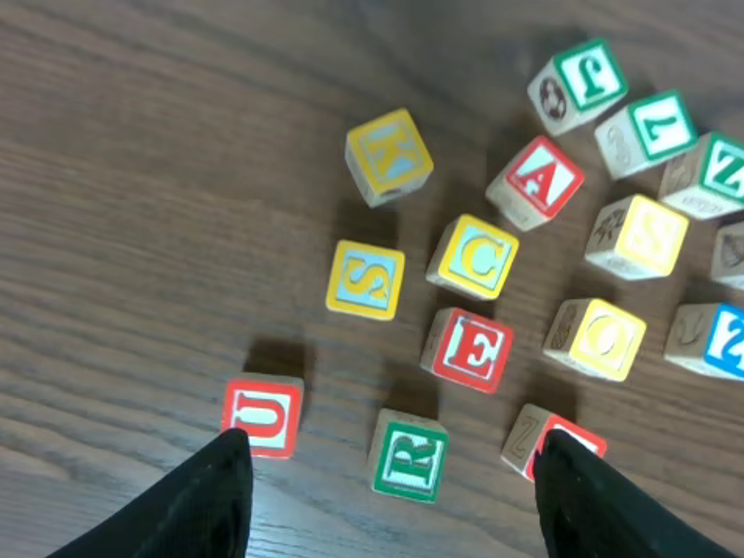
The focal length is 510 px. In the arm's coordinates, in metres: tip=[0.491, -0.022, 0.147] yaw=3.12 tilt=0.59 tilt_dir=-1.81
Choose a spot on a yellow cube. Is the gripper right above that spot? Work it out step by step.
Yellow cube: pixel (367, 267)
Spot straight below the gripper: (342, 388)
Gap right in the picture ≈ 0.008 m
Gap up in the picture ≈ 0.053 m
Picture right, in the arm's axes = (cos(yaw), sin(yaw)) = (cos(3.12), sin(3.12)) = (-1.000, 0.022)
Picture up, in the arm's axes = (-sin(yaw), cos(yaw)) = (-0.022, -1.000)
Move = gap right × picture right + gap up × picture up = 0.008 × (-1.000, 0.022) + 0.053 × (-0.022, -1.000) = (-0.009, -0.053) m
New position = tip + move = (0.491, -0.022) + (-0.009, -0.053) = (0.482, -0.075) m
Length of the move = √((-0.009)² + (-0.053)²) = 0.054 m
Lined up (within 0.02 m)? 0.054 ≥ 0.02, so no
